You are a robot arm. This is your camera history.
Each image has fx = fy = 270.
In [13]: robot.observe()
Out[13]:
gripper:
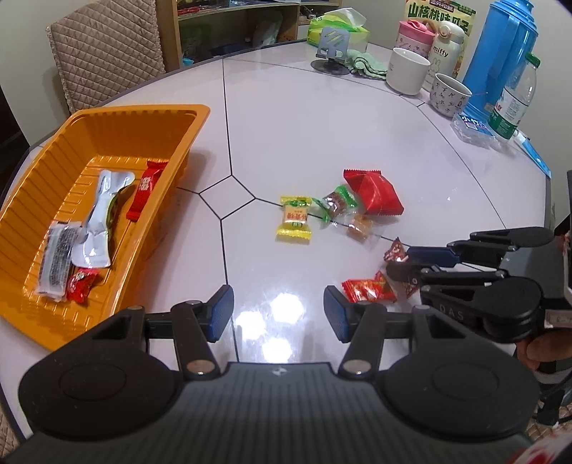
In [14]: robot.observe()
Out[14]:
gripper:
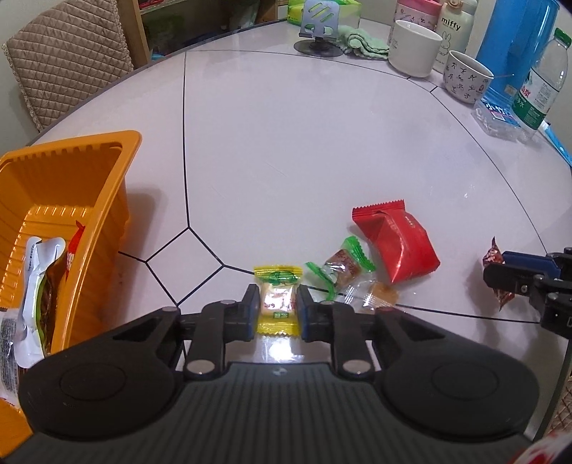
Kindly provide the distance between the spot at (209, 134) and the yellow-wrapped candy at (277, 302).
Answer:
Around 7.4 inches, point to point.
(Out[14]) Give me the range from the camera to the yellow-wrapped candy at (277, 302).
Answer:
Approximately 6.2 inches.
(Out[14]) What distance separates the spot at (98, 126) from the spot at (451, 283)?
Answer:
The distance is about 17.0 inches.
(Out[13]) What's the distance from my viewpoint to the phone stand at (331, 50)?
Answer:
Looks like 17.6 inches.
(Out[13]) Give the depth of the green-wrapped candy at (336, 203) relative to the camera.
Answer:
Its depth is about 10.3 inches.
